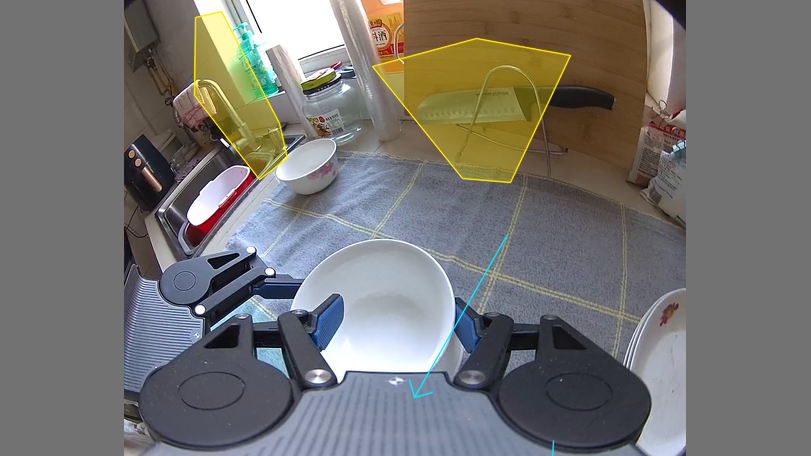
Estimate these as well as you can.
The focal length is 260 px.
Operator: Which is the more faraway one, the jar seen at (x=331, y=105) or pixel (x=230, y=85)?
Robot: pixel (x=230, y=85)
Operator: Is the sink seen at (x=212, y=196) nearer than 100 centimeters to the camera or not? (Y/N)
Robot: Y.
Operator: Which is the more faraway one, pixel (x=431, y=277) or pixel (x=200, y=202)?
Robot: pixel (x=200, y=202)
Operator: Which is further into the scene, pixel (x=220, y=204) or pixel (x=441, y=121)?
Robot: pixel (x=220, y=204)
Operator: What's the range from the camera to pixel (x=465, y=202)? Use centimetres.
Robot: 31.6
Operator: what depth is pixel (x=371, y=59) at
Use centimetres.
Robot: 34.0
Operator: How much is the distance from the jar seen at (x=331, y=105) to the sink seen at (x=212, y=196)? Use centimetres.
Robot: 43.6
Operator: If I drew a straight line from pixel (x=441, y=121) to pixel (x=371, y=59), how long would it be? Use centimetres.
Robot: 15.3
